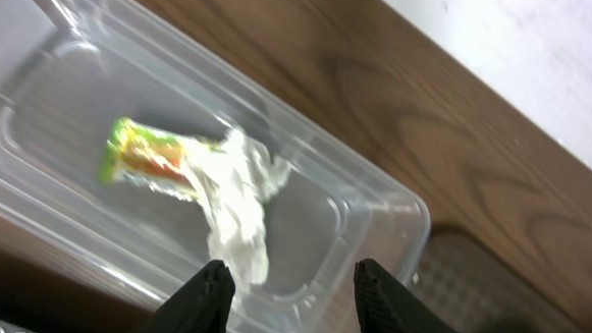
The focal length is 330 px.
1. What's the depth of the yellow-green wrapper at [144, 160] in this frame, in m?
About 0.254 meters.
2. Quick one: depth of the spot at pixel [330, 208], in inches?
About 12.4 inches.
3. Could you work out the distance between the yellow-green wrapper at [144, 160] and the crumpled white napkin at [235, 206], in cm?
About 8.3 centimeters.
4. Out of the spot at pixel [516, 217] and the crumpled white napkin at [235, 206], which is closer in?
The crumpled white napkin at [235, 206].
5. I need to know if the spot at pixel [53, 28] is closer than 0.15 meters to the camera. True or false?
False.
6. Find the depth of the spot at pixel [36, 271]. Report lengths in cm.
About 25.1 centimeters.
